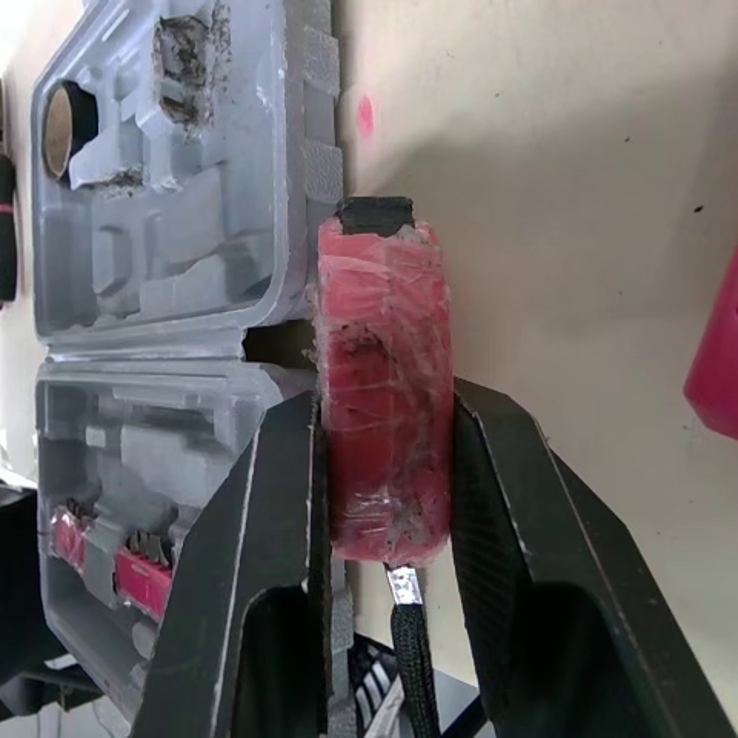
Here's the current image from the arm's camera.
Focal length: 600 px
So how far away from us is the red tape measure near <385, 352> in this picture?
approximately 3.1 in
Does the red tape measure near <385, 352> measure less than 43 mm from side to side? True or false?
true
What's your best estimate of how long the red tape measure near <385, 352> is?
approximately 1.8 in
